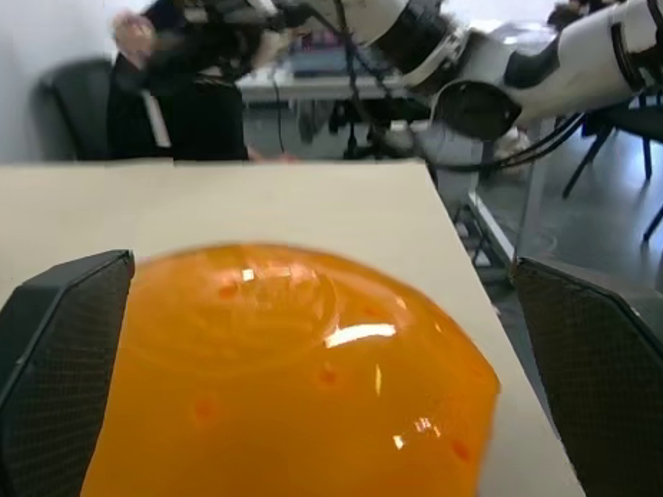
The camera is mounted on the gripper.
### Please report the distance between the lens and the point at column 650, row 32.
Estimated at 38.9 cm.

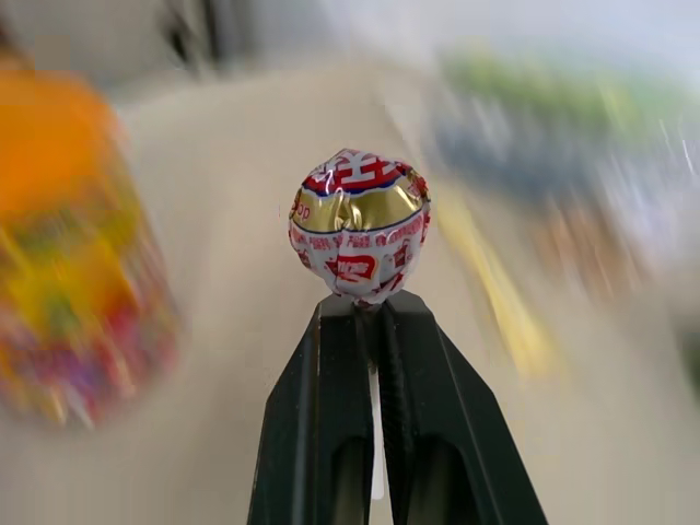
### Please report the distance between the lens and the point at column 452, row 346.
Estimated at 7.1 cm.

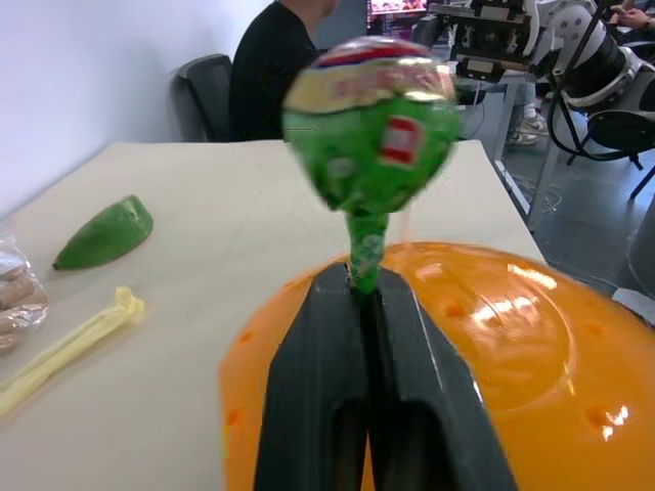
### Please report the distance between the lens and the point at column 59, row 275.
Estimated at 49.1 cm.

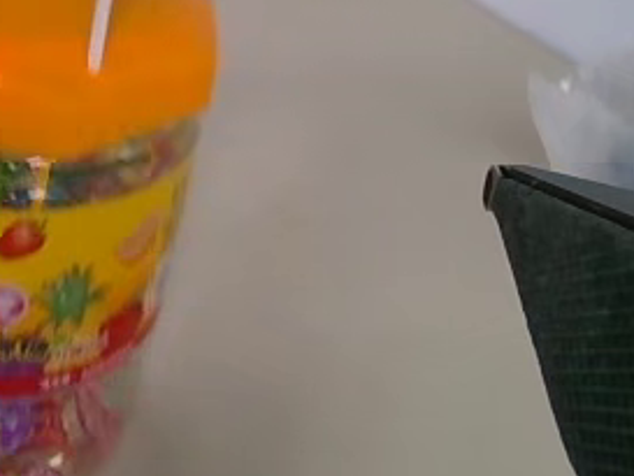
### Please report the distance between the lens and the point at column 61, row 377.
Estimated at 29.6 cm.

